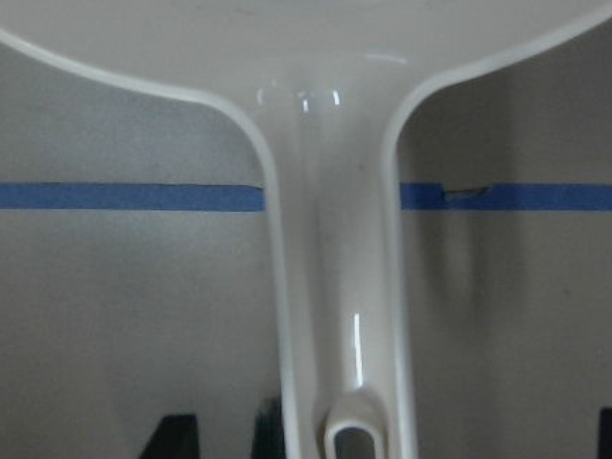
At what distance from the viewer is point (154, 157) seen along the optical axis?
223 millimetres

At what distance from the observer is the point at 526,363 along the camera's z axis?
0.808ft

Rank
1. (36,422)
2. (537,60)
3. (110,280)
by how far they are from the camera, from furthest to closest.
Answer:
1. (36,422)
2. (110,280)
3. (537,60)

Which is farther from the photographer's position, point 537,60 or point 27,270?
point 27,270

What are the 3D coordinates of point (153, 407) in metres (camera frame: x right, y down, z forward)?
(-0.061, 0.071, 0.272)

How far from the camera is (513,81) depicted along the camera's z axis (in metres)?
0.199

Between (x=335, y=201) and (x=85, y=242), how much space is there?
5.09 inches

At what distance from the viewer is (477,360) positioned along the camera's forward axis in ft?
0.813

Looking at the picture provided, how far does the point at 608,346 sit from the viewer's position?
0.786ft

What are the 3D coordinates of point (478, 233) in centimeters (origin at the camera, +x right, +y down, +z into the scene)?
(5.9, 0.1, 22.4)

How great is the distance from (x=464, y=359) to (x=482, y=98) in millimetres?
101

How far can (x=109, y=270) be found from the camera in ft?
0.801

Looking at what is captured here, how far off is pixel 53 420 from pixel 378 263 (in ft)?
0.631

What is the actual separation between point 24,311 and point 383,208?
17.1cm

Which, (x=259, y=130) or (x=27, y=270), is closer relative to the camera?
(x=259, y=130)

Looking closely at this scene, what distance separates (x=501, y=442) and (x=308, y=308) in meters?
0.153

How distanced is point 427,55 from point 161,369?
0.564ft

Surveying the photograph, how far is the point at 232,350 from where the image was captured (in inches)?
10.06

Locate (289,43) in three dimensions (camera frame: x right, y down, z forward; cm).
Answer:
(-0.4, -4.5, 15.8)

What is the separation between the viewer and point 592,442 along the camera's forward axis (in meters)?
0.261

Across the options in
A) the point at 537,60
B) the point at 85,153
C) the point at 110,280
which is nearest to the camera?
the point at 537,60

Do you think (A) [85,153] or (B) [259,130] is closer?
(B) [259,130]

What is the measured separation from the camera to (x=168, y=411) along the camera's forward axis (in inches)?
10.70
